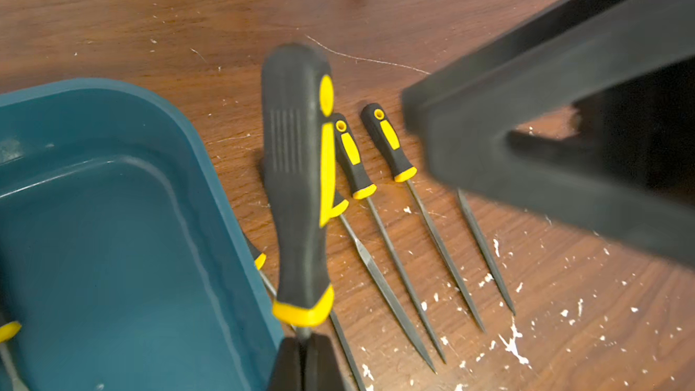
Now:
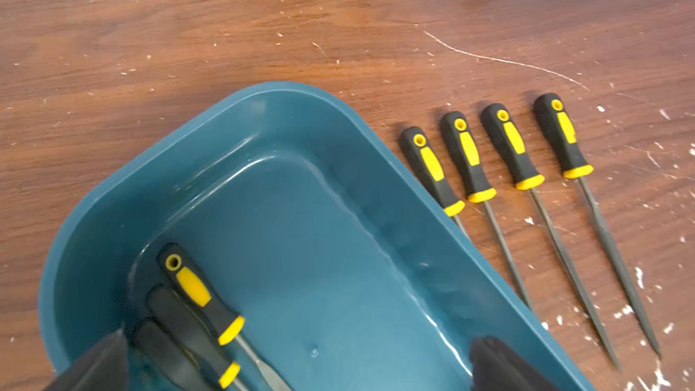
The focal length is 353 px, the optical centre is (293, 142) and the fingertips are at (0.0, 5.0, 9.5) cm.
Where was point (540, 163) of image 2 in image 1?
[413, 155]
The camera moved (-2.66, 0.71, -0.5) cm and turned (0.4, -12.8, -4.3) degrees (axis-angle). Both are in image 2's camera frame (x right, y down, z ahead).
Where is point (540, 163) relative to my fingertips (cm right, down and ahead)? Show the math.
Same point in image 1: (413, 155)
Lens distortion: small
Corrected for the turn = (413, 155) rotated by (-0.4, 12.8, 4.3) degrees = (508, 172)
Parallax in x = 508 - 540 = -32 px
Pixels from centre = 508 - 293 = 215 px
Depth = (focal length * move right - pixels from centre * move ahead) / parallax = (353 * (-2.66) - 215 * (-0.5)) / (-32) = (-938.98 - (-107.5)) / (-32) = -831.48 / (-32) = 26.0 cm
Right of the camera = (x - centre x) * depth / focal length = (540 - 293) * 26.0 / 353 = 18.2 cm
Down from the camera = (y - centre y) * depth / focal length = (163 - 142) * 26.0 / 353 = 1.5 cm
Offset = (right, down, depth) - fingertips = (18.2, 1.5, 26.0) - (0.0, 5.0, 9.5) = (18.2, -3.5, 16.5) cm
Is that point where the fingertips would close? no
